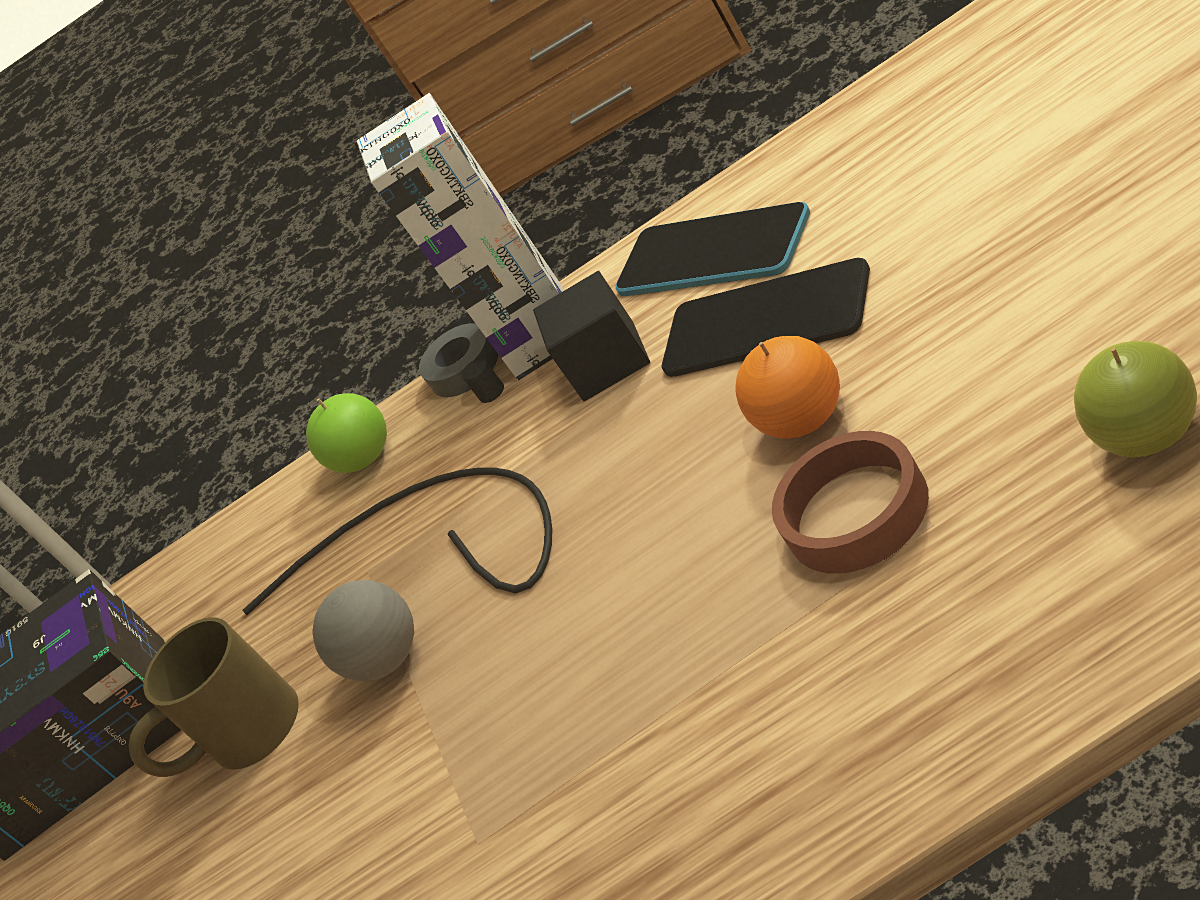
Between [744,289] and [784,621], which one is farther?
[744,289]

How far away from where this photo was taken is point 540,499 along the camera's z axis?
1.21 meters

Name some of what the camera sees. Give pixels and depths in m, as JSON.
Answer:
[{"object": "ball", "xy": [363, 630], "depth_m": 1.126}, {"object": "box", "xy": [463, 229], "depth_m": 1.246}]

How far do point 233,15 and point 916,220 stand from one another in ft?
12.33

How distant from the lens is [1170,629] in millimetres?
890

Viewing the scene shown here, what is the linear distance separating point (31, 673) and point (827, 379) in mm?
587

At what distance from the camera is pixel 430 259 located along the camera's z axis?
4.108 feet

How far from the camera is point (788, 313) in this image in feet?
3.96

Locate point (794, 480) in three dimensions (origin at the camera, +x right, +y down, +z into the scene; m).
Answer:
(0.119, 0.019, 1.070)

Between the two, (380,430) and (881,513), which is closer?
(881,513)

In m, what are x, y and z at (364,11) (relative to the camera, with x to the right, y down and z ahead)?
(-0.394, -0.734, 2.924)

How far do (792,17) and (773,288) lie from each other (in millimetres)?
2079

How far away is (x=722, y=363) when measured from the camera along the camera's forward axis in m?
1.22

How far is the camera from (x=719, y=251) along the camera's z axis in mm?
1299

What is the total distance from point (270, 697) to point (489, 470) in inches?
8.88

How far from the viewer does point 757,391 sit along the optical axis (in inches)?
43.08

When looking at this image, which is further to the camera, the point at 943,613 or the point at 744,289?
the point at 744,289

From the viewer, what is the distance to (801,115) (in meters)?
2.95
